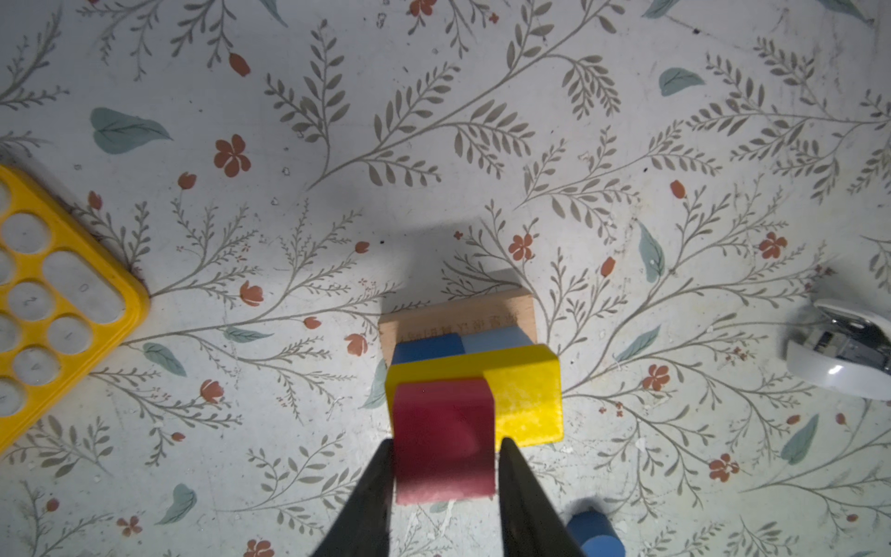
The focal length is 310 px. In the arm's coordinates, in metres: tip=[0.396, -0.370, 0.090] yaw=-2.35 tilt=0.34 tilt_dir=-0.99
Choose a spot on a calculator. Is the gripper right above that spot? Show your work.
Calculator: at (75, 331)
Going straight down, the gripper lands at: (443, 459)
Gap right in the picture ≈ -0.160 m
Gap up in the picture ≈ 0.023 m
Picture right, in the arm's axes = (cos(yaw), sin(yaw)) = (cos(-2.35), sin(-2.35)) = (-0.703, -0.711)
Picture up, in the arm's axes = (-sin(yaw), cos(yaw)) = (0.711, -0.703)
Move = gap right * picture right + gap up * picture up = -0.160 * (-0.703, -0.711) + 0.023 * (0.711, -0.703) = (0.129, 0.098) m
New position = tip + move = (0.396, -0.370) + (0.129, 0.098) = (0.525, -0.272) m
Length of the move = sqrt(0.129^2 + 0.098^2) = 0.162 m
Lined up (within 0.02 m)? 0.162 >= 0.02, so no
